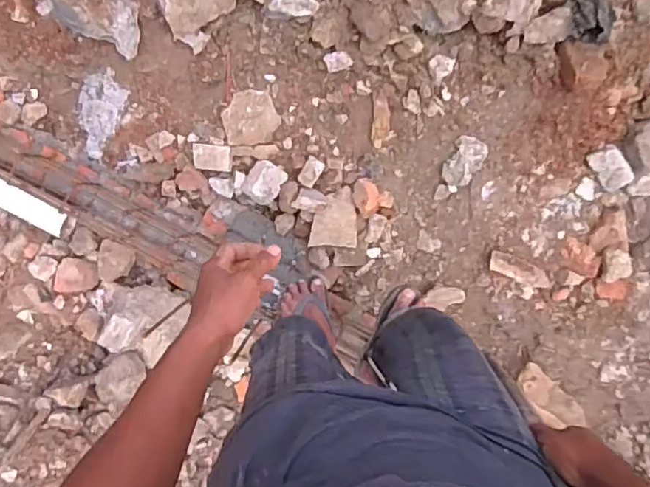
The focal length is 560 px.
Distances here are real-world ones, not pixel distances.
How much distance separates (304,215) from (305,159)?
0.490 ft

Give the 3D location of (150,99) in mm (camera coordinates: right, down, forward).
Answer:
(-469, -386, 1411)

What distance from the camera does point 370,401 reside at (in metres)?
0.612

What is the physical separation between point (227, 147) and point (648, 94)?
3.130 feet

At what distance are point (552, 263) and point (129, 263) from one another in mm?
1049

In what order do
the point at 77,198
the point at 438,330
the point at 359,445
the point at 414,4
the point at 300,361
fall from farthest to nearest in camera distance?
the point at 77,198
the point at 414,4
the point at 438,330
the point at 300,361
the point at 359,445

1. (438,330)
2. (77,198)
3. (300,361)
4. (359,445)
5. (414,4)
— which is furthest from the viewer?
(77,198)

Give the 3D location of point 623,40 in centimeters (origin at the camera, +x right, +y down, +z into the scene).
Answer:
(61.0, -42.9, 128.0)

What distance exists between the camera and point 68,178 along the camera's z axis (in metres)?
1.420

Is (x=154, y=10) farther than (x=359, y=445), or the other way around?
(x=154, y=10)

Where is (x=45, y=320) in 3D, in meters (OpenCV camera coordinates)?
(-0.735, 0.205, 1.365)

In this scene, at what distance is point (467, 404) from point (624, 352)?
900 mm

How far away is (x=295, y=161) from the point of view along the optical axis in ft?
4.810

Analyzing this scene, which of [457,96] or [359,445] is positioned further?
[457,96]

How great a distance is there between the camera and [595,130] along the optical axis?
4.374ft

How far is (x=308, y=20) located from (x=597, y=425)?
1242 millimetres

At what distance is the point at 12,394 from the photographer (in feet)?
4.206

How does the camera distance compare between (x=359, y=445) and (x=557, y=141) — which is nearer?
(x=359, y=445)

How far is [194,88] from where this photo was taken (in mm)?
1399

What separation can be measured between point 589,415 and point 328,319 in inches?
29.19

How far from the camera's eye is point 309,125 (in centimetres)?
143.5

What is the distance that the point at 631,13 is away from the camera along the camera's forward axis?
1.252 meters

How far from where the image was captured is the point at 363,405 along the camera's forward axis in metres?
0.599
